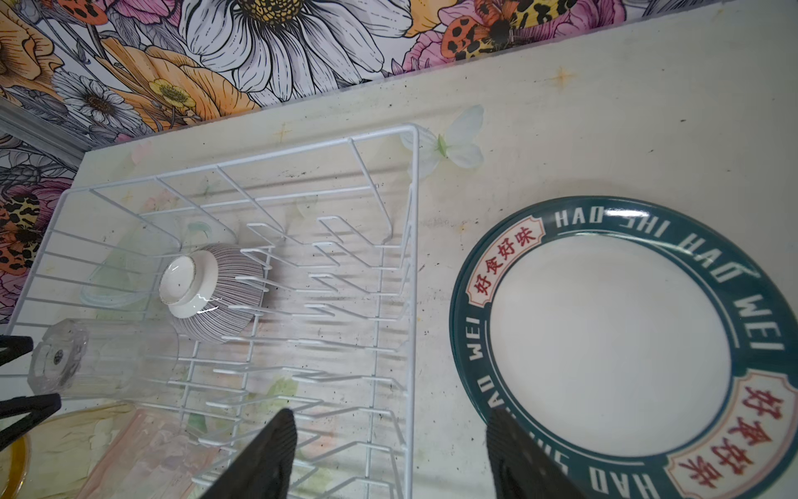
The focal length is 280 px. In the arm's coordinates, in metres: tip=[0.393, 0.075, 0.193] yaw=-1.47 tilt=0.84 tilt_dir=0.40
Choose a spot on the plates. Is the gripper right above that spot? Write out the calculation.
Plates: at (605, 345)
Where the gripper would land: (450, 386)
Gap right in the image ≈ 0.121 m
Gap up in the image ≈ 0.030 m
Image right, in the arm's axes = (cos(yaw), sin(yaw)) = (cos(-1.47), sin(-1.47)) = (0.101, -0.995)
Image up, in the arm's axes = (-sin(yaw), cos(yaw)) = (0.995, 0.101)
Move = gap right · image right + gap up · image up = 0.121 · (0.101, -0.995) + 0.030 · (0.995, 0.101) = (0.042, -0.117) m
New position = tip + move = (0.393, 0.075) + (0.042, -0.117) = (0.435, -0.042) m
Length of the move = √(0.042² + (-0.117)²) = 0.124 m
Lined up (within 0.02 m)? 0.124 ≥ 0.02, so no
